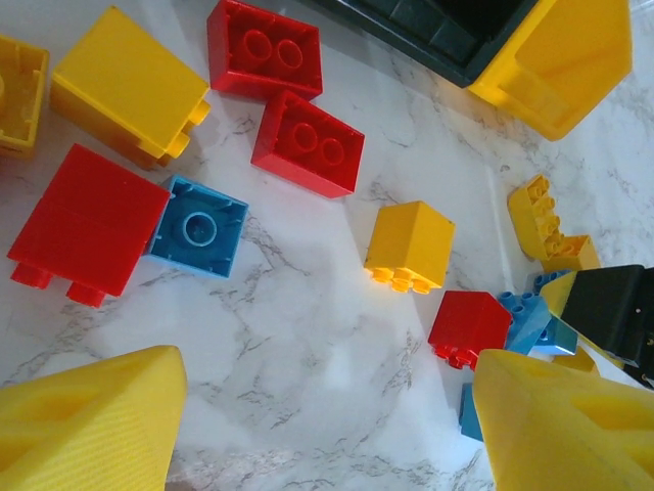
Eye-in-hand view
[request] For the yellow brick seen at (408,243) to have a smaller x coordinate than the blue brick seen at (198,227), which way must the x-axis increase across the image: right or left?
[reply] left
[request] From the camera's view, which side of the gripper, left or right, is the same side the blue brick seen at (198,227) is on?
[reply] left
